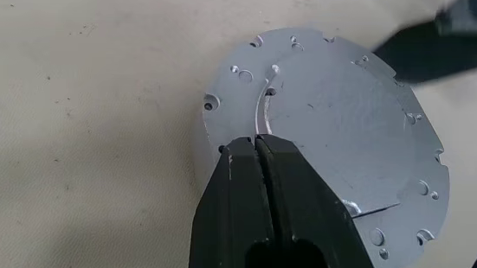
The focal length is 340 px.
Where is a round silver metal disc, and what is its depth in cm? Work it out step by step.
Position in the image: (306, 88)
Opposite edges: (211, 84), (448, 197)
Size in the image = √((448 - 211)² + (197 - 84)²) = 263 px
True size ≈ 9.4 cm
Depth = focal length × true size / size in the image = 340 × 9.4 / 263 = 12.2 cm
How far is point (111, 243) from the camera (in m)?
0.11
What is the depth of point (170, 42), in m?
0.15
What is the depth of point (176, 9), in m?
0.16
